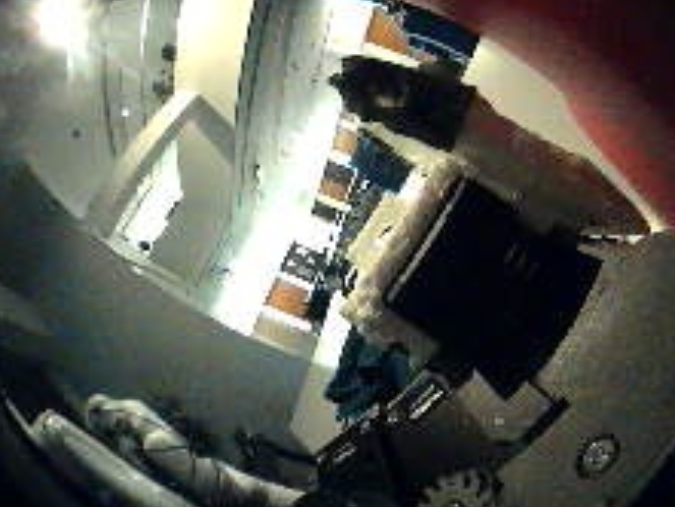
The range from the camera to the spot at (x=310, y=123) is 5.87m.
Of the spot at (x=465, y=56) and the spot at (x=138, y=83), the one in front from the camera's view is the spot at (x=465, y=56).
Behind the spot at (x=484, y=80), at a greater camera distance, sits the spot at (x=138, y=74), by 2.25m.
